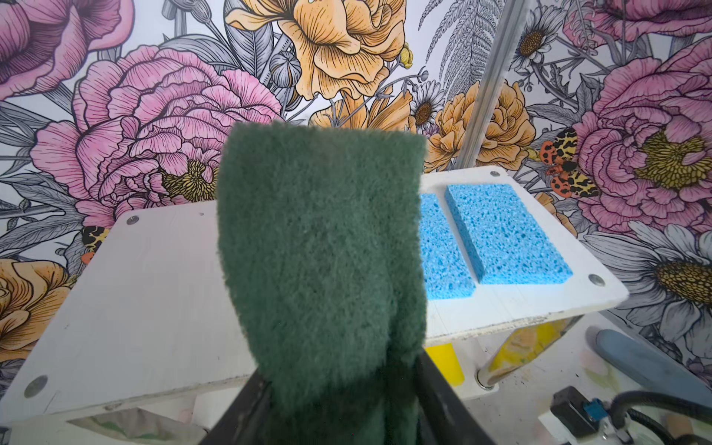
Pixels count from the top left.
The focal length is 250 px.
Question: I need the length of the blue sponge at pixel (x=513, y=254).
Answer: About 5 inches

